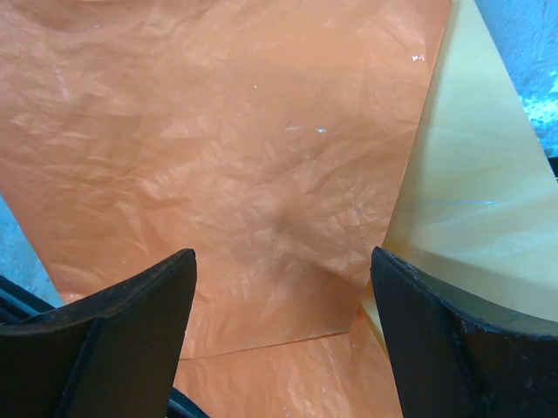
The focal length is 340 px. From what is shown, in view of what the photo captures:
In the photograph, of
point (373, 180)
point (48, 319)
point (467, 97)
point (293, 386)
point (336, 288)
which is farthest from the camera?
point (293, 386)

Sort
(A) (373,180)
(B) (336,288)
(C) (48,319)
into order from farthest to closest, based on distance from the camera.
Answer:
(B) (336,288)
(A) (373,180)
(C) (48,319)

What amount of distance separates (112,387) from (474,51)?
0.572ft

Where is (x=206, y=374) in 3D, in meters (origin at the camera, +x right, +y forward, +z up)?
(-0.061, 0.261, -0.123)

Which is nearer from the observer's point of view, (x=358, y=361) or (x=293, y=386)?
(x=358, y=361)

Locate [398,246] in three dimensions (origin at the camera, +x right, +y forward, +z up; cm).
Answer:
(5.9, 17.9, -1.7)

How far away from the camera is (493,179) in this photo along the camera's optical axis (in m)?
0.152

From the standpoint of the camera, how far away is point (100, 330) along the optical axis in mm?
72

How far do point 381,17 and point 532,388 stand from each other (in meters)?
0.160

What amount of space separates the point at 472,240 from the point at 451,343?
10.3 cm

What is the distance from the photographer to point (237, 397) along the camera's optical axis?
0.826ft

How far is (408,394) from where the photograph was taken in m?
0.104

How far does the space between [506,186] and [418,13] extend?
8.6cm

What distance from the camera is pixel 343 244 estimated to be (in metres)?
0.188

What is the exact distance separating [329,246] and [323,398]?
0.104 m

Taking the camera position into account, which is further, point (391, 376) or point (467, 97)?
point (391, 376)

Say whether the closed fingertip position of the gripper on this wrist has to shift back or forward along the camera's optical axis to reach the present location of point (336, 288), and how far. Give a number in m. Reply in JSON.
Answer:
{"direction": "forward", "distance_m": 0.048}

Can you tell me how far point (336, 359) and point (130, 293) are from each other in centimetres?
15.2

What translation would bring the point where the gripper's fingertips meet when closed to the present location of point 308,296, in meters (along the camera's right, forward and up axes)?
(0.015, 0.058, -0.032)

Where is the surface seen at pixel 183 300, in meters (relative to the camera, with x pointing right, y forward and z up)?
(-0.039, 0.129, -0.032)

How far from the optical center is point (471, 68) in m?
0.145

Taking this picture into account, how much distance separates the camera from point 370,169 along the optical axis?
174 mm

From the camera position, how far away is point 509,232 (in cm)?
15.5

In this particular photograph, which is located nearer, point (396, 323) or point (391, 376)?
point (396, 323)

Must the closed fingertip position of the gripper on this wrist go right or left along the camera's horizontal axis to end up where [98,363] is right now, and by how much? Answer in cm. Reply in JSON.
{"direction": "left", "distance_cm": 3.8}

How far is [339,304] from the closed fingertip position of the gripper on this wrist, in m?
0.069

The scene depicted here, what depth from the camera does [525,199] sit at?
14.8 cm
